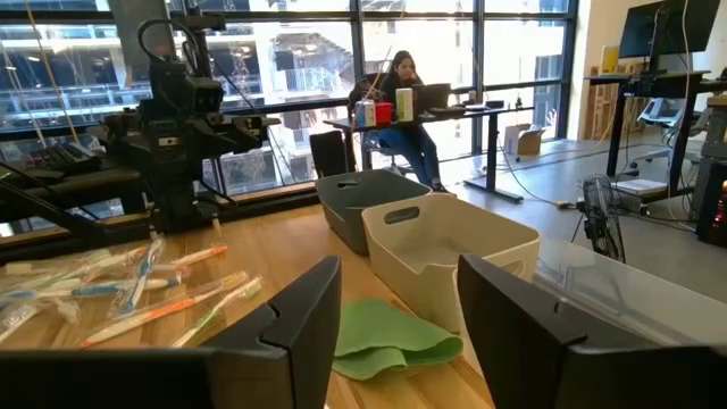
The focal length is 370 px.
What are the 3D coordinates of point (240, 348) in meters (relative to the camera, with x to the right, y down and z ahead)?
(-0.020, 0.022, 0.056)

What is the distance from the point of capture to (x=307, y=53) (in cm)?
349.4

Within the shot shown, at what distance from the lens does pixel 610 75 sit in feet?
9.008

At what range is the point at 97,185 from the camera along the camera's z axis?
87.8cm

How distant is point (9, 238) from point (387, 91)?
2.525 meters

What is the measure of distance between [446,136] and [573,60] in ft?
6.884

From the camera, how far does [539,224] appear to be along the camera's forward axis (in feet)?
8.741

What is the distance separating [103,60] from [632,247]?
4.063 meters

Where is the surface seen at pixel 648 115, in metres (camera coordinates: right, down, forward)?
(2.752, -0.886, 3.609)

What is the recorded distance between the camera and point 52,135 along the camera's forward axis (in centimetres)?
292.2

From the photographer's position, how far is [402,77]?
3.087 meters

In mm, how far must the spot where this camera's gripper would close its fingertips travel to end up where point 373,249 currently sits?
366

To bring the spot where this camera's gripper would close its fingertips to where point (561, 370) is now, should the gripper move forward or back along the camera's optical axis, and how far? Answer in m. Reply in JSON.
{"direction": "back", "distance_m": 0.051}

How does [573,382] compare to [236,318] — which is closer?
[573,382]

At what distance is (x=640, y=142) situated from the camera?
13.260ft

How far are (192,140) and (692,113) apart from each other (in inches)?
127.70

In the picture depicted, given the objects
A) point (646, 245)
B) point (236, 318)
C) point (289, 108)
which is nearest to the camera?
point (236, 318)

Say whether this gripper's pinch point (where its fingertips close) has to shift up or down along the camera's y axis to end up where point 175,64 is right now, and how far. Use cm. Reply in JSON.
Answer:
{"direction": "up", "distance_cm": 23.6}

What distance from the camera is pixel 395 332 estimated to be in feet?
1.124

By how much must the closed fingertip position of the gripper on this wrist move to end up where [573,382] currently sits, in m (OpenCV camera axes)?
(0.020, 0.009, -0.054)

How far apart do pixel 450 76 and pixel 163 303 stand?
4119 millimetres

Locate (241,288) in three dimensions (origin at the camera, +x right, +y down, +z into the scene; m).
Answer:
(-0.162, 0.105, 0.458)

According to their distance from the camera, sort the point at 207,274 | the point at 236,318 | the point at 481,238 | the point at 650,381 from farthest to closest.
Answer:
1. the point at 207,274
2. the point at 481,238
3. the point at 236,318
4. the point at 650,381

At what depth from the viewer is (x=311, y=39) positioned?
3468 millimetres

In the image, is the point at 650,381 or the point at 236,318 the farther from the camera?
the point at 236,318

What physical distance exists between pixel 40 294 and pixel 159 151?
22.6cm

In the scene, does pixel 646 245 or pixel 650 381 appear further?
pixel 646 245
